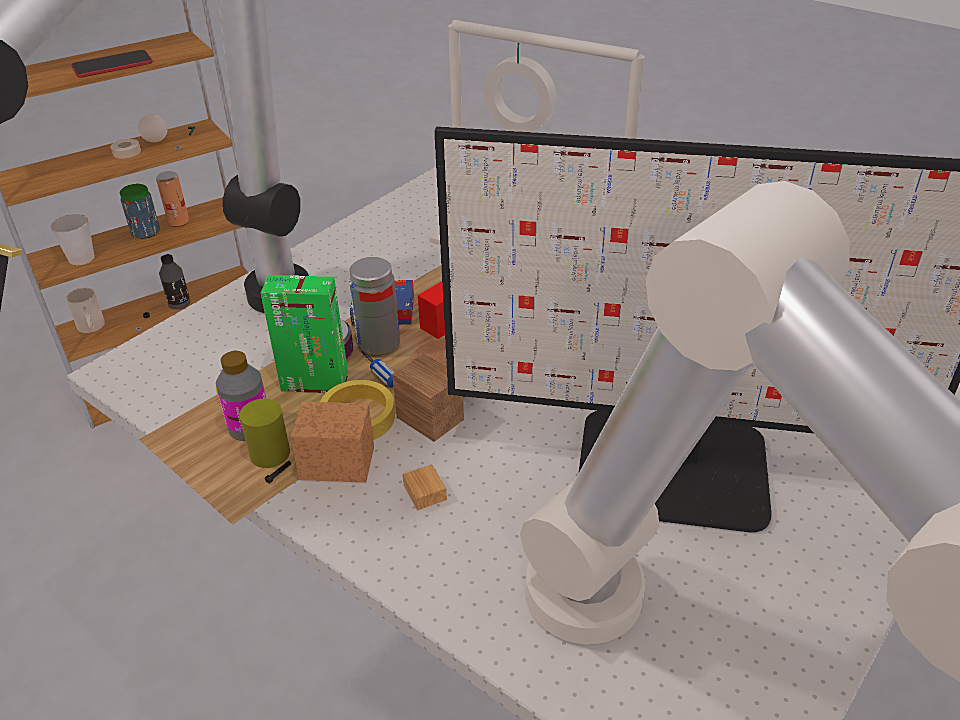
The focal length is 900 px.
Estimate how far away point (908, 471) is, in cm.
46.7
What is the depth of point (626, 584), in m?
0.908
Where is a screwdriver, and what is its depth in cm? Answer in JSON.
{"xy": [381, 370], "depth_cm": 120.1}
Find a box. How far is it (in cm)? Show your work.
Location: (333, 441)
Opposite edges: (291, 440), (373, 443)
Size in pixels = √((373 - 291)² + (443 - 440)²) = 82 px
Physical size ≈ 9.7 cm
Depth = focal length × physical size / size in pixels = 900 × 9.7 / 82 = 106.5 cm
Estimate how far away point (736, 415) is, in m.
1.001
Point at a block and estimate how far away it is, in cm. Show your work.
Location: (424, 487)
Opposite edges: (418, 469), (431, 504)
Size in pixels = √((431 - 418)² + (504 - 469)²) = 37 px
Physical size ≈ 4.5 cm
Depth = focal length × physical size / size in pixels = 900 × 4.5 / 37 = 109.5 cm
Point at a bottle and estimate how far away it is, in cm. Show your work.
Location: (237, 389)
Opposite edges: (220, 400), (263, 389)
Size in pixels = √((263 - 220)² + (400 - 389)²) = 44 px
Physical size ≈ 5.2 cm
Depth = focal length × physical size / size in pixels = 900 × 5.2 / 44 = 106.4 cm
